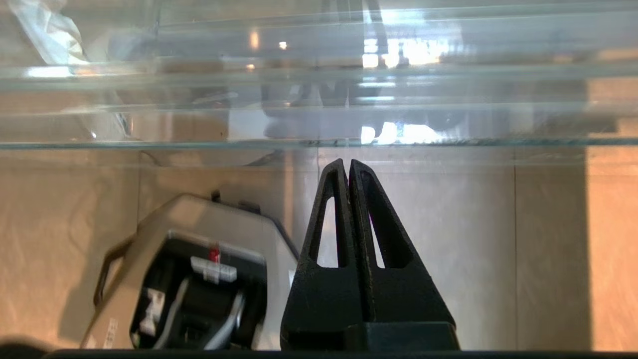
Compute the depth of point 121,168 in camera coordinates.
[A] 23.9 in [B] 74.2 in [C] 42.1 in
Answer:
[C]
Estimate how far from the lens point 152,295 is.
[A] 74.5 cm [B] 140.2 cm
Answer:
[A]
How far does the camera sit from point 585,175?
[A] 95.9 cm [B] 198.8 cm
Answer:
[A]
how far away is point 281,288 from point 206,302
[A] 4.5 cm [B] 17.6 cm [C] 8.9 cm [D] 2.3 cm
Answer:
[B]
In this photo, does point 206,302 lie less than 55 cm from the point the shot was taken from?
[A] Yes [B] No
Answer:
[B]
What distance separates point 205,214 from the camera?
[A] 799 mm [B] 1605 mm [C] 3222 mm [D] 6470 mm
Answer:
[A]
